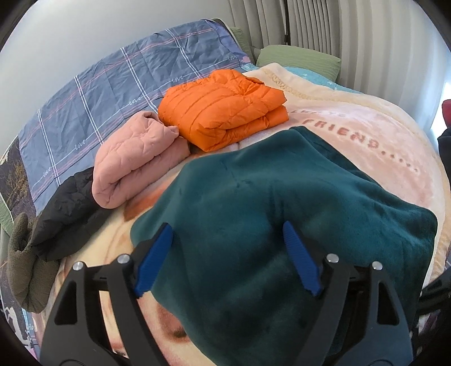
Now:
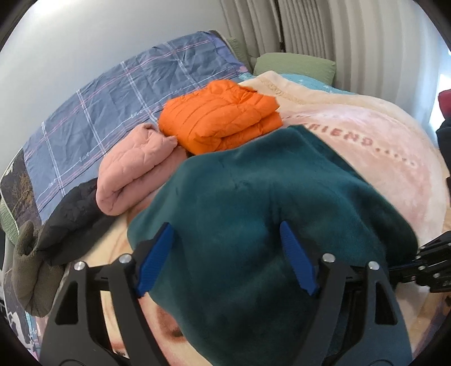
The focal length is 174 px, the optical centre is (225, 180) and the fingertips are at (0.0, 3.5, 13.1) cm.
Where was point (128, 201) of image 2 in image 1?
[126, 193]
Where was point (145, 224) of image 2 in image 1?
[148, 224]
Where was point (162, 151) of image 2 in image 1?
[162, 141]
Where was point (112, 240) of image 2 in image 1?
[108, 235]
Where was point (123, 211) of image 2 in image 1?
[120, 203]
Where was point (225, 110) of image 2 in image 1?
[230, 101]
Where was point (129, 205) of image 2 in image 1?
[127, 198]
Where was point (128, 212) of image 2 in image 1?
[125, 204]
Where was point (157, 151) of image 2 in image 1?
[157, 141]
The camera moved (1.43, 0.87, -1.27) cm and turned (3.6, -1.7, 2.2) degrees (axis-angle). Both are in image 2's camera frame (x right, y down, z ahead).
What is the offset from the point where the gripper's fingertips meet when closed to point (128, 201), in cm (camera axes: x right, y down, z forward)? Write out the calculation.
Match in image 1: (126, 193)
Lens distortion: too large to triangulate
Depth ≈ 30.8 cm
Right of the camera ≈ -19.2 cm
Down from the camera ≈ 4.2 cm
From the fingertips = (right, down, depth) - fingertips = (-19.2, 4.2, 30.8) - (0.0, 3.5, 13.1) = (-19.2, 0.7, 17.7) cm
Would the fingertips close on that exact spot? no
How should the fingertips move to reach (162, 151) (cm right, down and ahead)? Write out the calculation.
Match in image 1: (162, 141)
Lens distortion: small
Corrected for the turn = (162, 141) rotated by (-3.6, 1.7, -2.2) degrees = (167, 155)
Parallax in x = 167 - 162 = 5 px, too small to triangulate
Depth ≈ 32.4 cm
Right of the camera ≈ -12.3 cm
Down from the camera ≈ -5.7 cm
From the fingertips = (right, down, depth) - fingertips = (-12.3, -5.7, 32.4) - (0.0, 3.5, 13.1) = (-12.3, -9.2, 19.3) cm
Would the fingertips close on that exact spot? no
